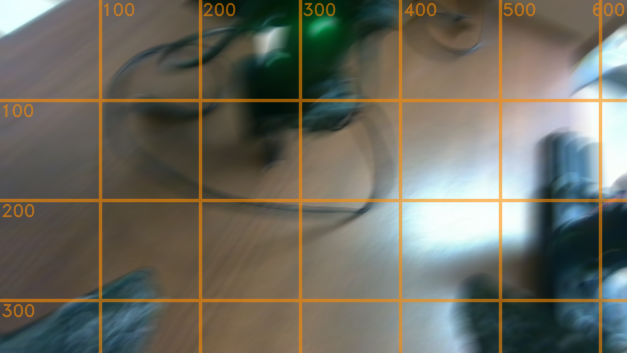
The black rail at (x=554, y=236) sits forty centimetres from the camera.
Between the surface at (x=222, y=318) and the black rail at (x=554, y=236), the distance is forty centimetres.
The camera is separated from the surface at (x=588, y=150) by forty-eight centimetres.
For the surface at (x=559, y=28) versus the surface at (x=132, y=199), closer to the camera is the surface at (x=132, y=199).
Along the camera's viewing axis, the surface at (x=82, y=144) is thirty-six centimetres out.
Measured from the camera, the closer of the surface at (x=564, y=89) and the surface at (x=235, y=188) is the surface at (x=235, y=188).
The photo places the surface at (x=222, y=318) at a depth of thirty centimetres.
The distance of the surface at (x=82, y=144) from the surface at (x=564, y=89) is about seventy-eight centimetres.
